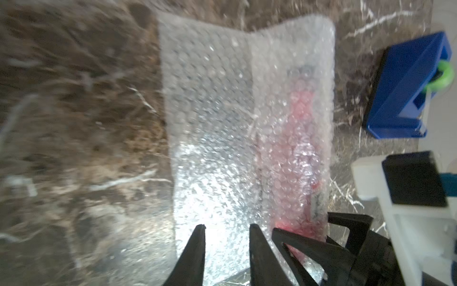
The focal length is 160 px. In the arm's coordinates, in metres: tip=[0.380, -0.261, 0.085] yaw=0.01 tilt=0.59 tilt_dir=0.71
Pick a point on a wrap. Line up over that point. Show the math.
Wrap: at (213, 123)
Where the gripper would land: (193, 189)
Offset right in the picture ≈ 0.022 m
Offset up in the picture ≈ 0.061 m
Picture right, in the arm's axes = (cos(yaw), sin(yaw)) = (cos(0.01), sin(0.01)) = (1.000, 0.010)
Picture up, in the arm's axes = (-sin(yaw), cos(yaw)) = (-0.010, 1.000)
Move = offset right × picture right + offset up × picture up = 0.022 × (1.000, 0.010) + 0.061 × (-0.010, 1.000) = (0.021, 0.061) m
New position = tip + move = (0.380, -0.261) + (0.021, 0.061) = (0.401, -0.200) m
Distance to move = √(0.021² + 0.061²) = 0.065 m
Lined up before moving (within 0.02 m)? 0.065 ≥ 0.02, so no
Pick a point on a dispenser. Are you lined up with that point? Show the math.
Dispenser: at (405, 94)
Where the gripper would land: (193, 189)
Offset right in the picture ≈ 0.326 m
Offset up in the picture ≈ 0.104 m
Picture right, in the arm's axes = (cos(yaw), sin(yaw)) = (cos(0.01), sin(0.01)) = (1.000, 0.010)
Picture up, in the arm's axes = (-sin(yaw), cos(yaw)) = (-0.010, 1.000)
Move = offset right × picture right + offset up × picture up = 0.326 × (1.000, 0.010) + 0.104 × (-0.010, 1.000) = (0.325, 0.107) m
New position = tip + move = (0.380, -0.261) + (0.325, 0.107) = (0.705, -0.154) m
Distance to move = √(0.325² + 0.107²) = 0.342 m
Lined up (within 0.02 m)? 0.342 ≥ 0.02, so no
